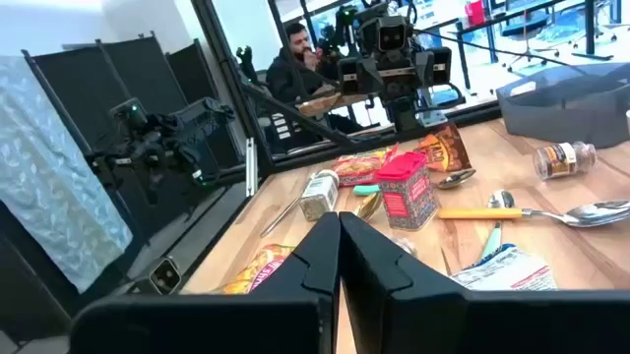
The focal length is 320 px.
- Which side of the small jar located at (565, 158), left or right from the camera's view, is nearer to the red-lidded shaker located at (404, 175) for a hand to reach in?
- Left.
- A gripper sweeps horizontally across the image from the right edge to the left edge. Which does it pass first, the small jar located at (565, 158) or the red-lidded shaker located at (404, 175)?
- The small jar.
